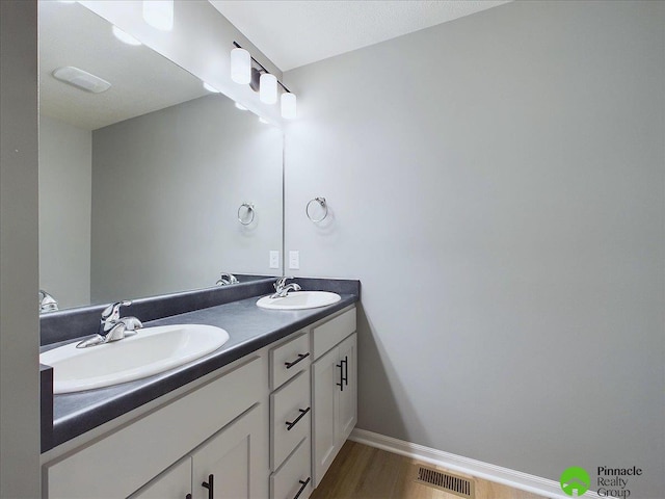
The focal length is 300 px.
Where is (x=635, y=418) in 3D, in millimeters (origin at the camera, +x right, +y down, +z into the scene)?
(1326, 739, 1312)

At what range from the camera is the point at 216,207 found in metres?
1.62

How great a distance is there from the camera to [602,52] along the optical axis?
135 cm

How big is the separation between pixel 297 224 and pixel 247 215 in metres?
0.34

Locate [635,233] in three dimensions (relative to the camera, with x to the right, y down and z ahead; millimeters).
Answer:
(1318, -70, 1303)

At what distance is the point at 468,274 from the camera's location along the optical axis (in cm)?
159

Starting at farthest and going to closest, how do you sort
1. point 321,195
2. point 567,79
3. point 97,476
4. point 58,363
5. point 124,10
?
point 321,195, point 567,79, point 124,10, point 58,363, point 97,476

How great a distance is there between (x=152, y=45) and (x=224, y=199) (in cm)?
73

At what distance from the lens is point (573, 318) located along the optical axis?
4.61 ft

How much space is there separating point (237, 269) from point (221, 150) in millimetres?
684

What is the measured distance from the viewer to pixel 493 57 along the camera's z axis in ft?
5.07

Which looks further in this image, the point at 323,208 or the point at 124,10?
the point at 323,208

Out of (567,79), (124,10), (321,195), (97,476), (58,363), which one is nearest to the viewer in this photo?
(97,476)

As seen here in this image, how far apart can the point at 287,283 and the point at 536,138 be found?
1592mm

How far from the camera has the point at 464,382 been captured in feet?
5.24

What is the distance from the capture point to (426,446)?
168 centimetres

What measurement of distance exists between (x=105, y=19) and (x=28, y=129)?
1051 millimetres

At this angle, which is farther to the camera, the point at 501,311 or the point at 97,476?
the point at 501,311

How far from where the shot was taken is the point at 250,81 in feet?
5.90

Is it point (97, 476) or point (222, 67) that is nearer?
point (97, 476)

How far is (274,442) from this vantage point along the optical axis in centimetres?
104

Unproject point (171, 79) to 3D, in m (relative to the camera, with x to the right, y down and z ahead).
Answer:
(-0.72, -0.76, 1.34)

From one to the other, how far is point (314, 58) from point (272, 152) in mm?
654
